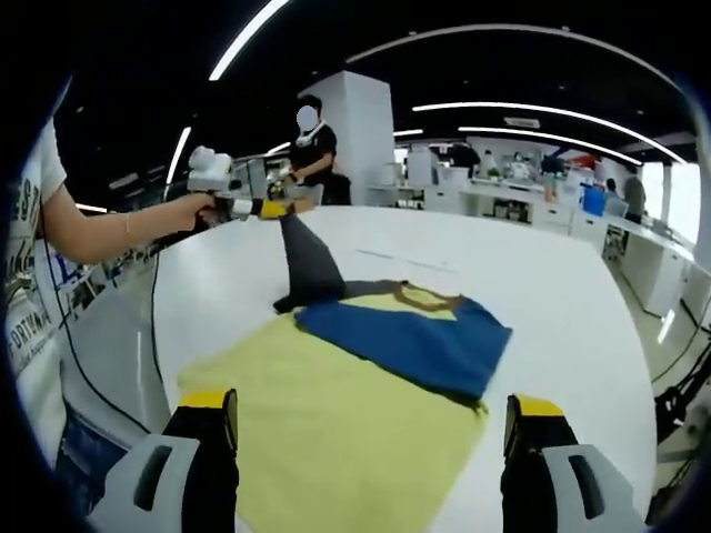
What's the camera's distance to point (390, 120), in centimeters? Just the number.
288.1
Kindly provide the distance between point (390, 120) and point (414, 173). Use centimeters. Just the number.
133.2
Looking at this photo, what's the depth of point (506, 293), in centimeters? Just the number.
39.5
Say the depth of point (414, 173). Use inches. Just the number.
93.2
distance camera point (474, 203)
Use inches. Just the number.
99.8
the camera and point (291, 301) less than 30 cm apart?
Nope.
